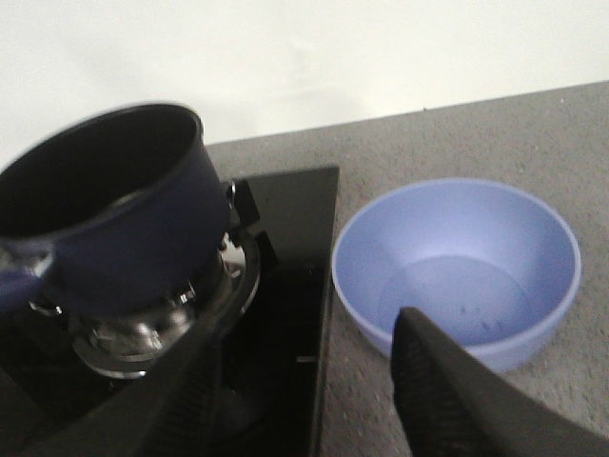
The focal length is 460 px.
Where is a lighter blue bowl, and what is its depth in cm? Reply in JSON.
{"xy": [474, 252], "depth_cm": 36.6}
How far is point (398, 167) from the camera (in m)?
0.507
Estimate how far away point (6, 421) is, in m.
0.369
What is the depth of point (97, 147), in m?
0.434
